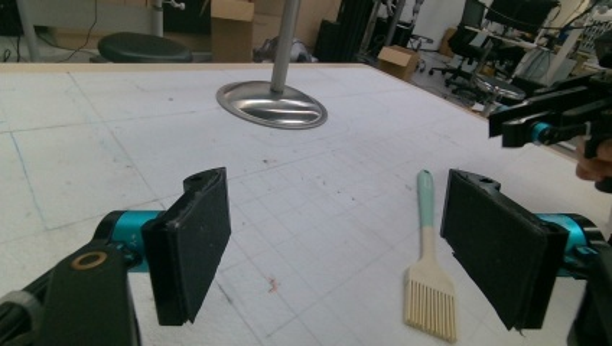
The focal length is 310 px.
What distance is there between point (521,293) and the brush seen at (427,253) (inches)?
7.1 inches.

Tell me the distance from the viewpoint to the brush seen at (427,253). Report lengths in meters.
0.240 meters.

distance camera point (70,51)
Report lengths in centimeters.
174.5 centimeters.

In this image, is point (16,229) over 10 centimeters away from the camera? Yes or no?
Yes.

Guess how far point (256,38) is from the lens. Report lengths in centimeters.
284.1 centimeters.

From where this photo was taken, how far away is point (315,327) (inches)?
6.8 inches.

